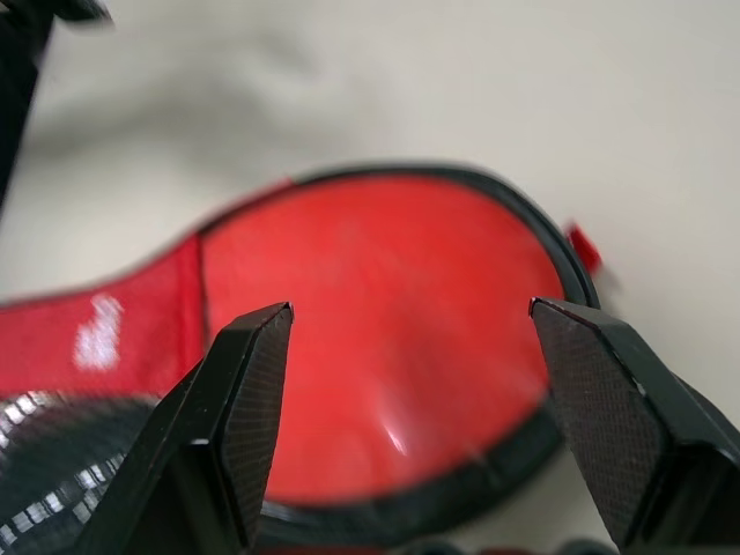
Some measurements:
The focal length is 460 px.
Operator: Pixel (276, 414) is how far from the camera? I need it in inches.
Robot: About 3.4 inches.
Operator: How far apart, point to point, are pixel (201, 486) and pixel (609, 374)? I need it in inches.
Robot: Approximately 2.4 inches.
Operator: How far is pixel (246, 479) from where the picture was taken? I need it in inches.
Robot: I'd say 2.7 inches.
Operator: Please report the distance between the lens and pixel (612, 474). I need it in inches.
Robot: It's about 2.8 inches away.
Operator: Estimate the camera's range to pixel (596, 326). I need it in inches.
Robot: Looks like 3.0 inches.
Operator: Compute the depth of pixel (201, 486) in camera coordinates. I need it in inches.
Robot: Looks like 2.4 inches.
